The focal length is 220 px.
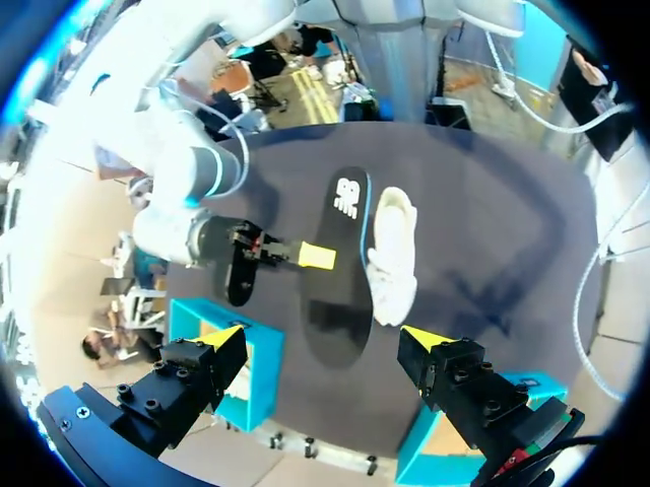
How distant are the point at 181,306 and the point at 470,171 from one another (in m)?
0.956

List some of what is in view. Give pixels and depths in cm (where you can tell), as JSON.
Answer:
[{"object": "insole", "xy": [339, 273], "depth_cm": 24.9}, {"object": "shoe", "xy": [392, 254]}]

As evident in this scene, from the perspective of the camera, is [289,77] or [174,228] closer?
[174,228]

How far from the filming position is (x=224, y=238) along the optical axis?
24.9 cm

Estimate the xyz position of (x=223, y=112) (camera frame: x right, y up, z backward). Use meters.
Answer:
(-0.705, 0.969, -1.180)

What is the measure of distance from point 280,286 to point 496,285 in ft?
1.836

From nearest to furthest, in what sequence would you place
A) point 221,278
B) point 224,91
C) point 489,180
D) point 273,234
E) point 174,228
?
point 221,278, point 174,228, point 489,180, point 273,234, point 224,91

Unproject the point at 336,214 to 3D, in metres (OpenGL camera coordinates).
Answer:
(0.017, 0.043, -0.268)

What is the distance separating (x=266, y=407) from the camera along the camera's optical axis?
0.478m

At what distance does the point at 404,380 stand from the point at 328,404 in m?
0.217

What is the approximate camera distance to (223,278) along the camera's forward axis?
0.243 m

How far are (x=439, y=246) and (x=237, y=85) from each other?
1.857m

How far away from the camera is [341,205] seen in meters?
0.269

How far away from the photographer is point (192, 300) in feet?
2.008

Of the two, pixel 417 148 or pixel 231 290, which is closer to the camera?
pixel 231 290

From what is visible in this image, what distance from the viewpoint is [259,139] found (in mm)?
696

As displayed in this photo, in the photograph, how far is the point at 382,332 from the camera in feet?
1.526

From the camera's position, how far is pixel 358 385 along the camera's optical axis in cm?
46.0
